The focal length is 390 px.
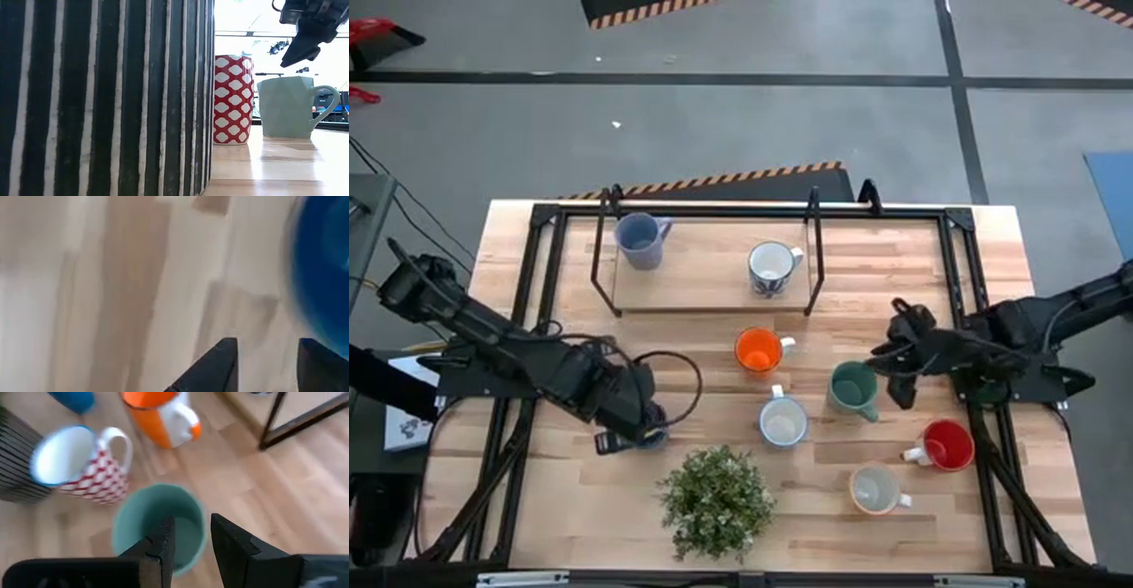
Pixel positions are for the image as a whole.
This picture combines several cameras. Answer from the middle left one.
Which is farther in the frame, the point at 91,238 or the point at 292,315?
the point at 91,238

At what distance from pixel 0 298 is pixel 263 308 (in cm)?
18.3

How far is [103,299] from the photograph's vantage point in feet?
0.873

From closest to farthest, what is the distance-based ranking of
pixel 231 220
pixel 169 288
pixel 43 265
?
pixel 231 220, pixel 169 288, pixel 43 265

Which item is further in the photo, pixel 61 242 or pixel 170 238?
pixel 61 242

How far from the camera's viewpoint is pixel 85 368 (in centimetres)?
28.4

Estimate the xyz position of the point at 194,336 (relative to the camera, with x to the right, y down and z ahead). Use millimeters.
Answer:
(14, 27, 252)

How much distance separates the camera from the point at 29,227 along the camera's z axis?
0.886ft

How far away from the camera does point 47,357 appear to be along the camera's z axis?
29.1 cm

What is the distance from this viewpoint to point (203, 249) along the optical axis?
23.7cm

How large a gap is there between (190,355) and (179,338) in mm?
13

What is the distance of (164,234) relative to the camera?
0.242m

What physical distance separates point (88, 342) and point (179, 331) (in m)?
0.066

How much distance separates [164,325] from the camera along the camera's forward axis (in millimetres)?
257

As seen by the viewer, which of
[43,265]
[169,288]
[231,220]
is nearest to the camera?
[231,220]

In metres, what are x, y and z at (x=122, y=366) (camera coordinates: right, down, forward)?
(-0.034, 0.049, 0.274)

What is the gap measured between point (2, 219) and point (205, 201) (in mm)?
138

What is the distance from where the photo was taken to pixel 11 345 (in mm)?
298

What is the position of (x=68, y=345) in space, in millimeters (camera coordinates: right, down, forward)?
(-72, 36, 283)

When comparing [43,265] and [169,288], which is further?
[43,265]

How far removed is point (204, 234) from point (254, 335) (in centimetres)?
7.0

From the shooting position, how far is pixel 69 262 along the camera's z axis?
0.876 feet

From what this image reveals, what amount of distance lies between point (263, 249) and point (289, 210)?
0.027 meters
